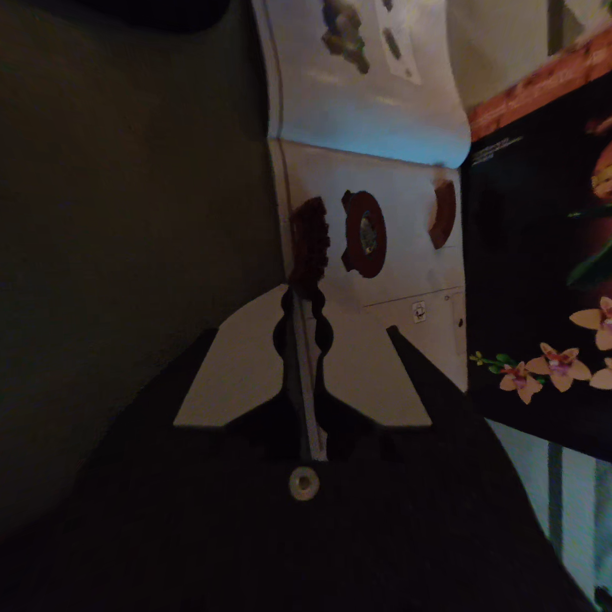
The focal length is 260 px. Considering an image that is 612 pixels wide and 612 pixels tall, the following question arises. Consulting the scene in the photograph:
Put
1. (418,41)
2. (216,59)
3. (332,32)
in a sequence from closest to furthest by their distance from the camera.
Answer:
1. (216,59)
2. (332,32)
3. (418,41)

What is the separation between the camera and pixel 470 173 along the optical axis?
0.221m

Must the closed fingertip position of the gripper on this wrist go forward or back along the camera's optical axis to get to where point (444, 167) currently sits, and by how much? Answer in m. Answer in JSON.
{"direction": "forward", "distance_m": 0.070}

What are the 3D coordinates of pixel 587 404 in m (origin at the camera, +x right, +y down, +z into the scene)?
(0.184, 0.065, 0.168)

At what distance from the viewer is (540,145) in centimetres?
18.0

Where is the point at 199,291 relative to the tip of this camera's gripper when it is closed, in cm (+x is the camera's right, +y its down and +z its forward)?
(-5.0, 0.3, -1.9)

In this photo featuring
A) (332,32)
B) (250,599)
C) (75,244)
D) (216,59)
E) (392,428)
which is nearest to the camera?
(250,599)

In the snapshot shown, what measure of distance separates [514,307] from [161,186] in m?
0.249

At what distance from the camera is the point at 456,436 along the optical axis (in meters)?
0.061

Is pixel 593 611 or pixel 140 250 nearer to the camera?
pixel 593 611

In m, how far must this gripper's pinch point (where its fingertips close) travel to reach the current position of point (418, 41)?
0.217

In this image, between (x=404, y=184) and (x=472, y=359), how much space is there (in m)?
0.162

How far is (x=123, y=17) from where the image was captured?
0.351ft

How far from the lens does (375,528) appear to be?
4.4 cm

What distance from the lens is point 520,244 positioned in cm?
19.3

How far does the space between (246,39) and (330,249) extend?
0.116 m

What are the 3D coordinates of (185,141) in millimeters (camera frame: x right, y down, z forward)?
(-56, -77, 120)

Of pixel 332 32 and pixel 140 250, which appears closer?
pixel 140 250

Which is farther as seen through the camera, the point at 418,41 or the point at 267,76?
the point at 418,41

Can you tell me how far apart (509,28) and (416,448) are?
0.419m

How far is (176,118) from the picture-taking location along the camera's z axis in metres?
0.118

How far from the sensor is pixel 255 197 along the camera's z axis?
137 millimetres

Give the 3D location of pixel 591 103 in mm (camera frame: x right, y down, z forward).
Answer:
(176, -125, 158)

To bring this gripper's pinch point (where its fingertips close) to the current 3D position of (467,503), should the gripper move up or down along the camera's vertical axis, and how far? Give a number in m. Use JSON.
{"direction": "down", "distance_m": 0.047}

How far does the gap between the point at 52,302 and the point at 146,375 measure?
0.146 ft

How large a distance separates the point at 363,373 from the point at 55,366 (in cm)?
11.6

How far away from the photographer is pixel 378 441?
0.060 meters
